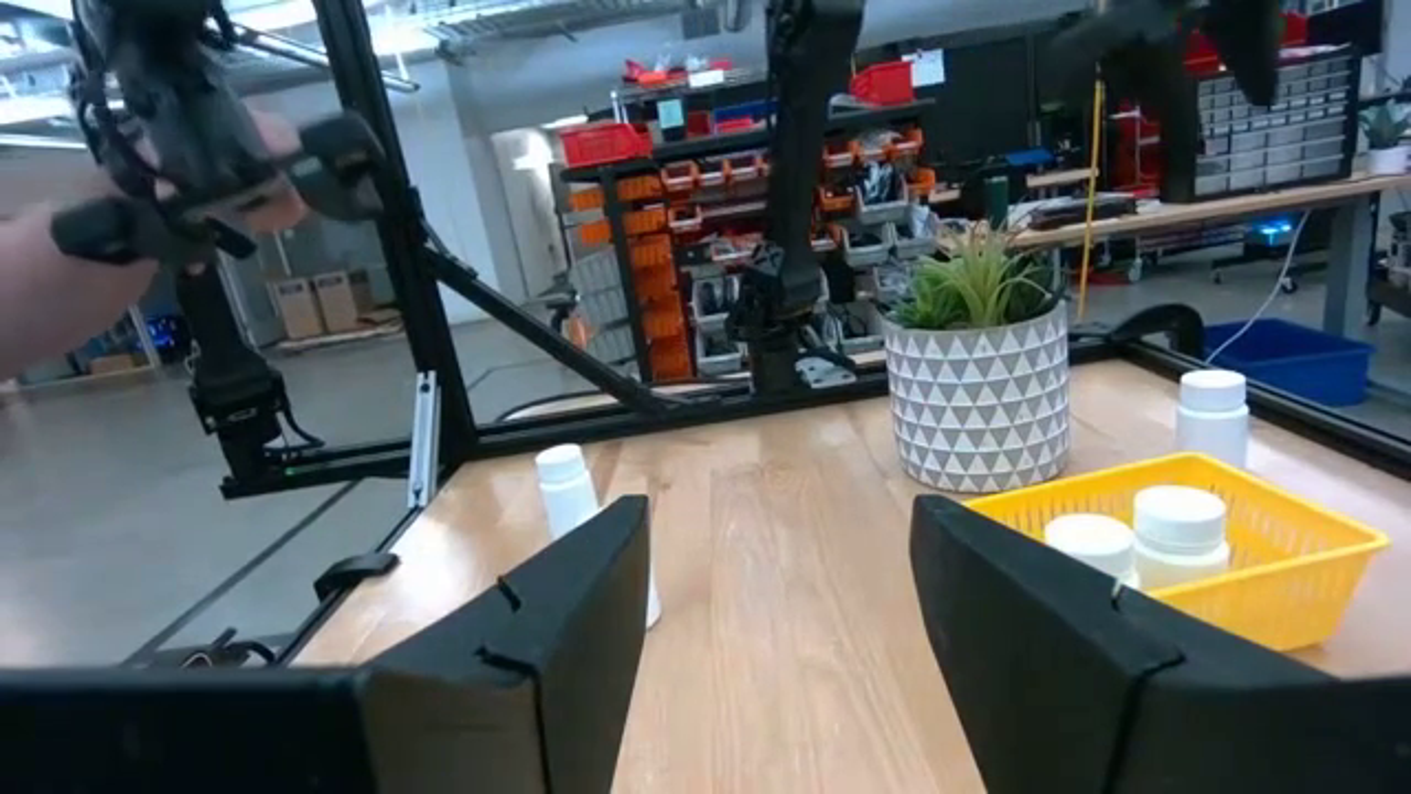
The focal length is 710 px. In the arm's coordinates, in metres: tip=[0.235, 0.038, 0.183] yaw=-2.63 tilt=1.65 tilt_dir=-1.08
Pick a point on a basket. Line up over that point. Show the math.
Basket: pixel (1275, 603)
Spot straight below the gripper: below the picture
Offset right in the picture ~ 0.213 m
Offset up in the picture ~ 0.177 m
Picture right, in the arm's axes = (cos(yaw), sin(yaw)) = (cos(-2.63), sin(-2.63)) = (-0.872, -0.490)
Picture up, in the arm's axes = (-sin(yaw), cos(yaw)) = (0.490, -0.872)
Move = offset right * picture right + offset up * picture up = 0.213 * (-0.872, -0.490) + 0.177 * (0.490, -0.872) = (-0.099, -0.259) m
New position = tip + move = (0.235, 0.038) + (-0.099, -0.259) = (0.136, -0.221) m
Length of the move = sqrt((-0.099)**2 + (-0.259)**2) = 0.277 m
Lined up already (within 0.02 m)? 0.277 >= 0.02, so no
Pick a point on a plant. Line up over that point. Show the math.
Plant: pixel (977, 290)
Spot straight below the gripper: below the picture
Offset right in the picture ~ 0.171 m
Offset up in the picture ~ 0.403 m
Picture right, in the arm's axes = (cos(yaw), sin(yaw)) = (cos(-2.63), sin(-2.63)) = (-0.872, -0.490)
Picture up, in the arm's axes = (-sin(yaw), cos(yaw)) = (0.490, -0.872)
Move = offset right * picture right + offset up * picture up = 0.171 * (-0.872, -0.490) + 0.403 * (0.490, -0.872) = (0.048, -0.435) m
New position = tip + move = (0.235, 0.038) + (0.048, -0.435) = (0.283, -0.397) m
Length of the move = sqrt(0.048**2 + (-0.435)**2) = 0.438 m
Lined up already (within 0.02 m)? 0.438 >= 0.02, so no
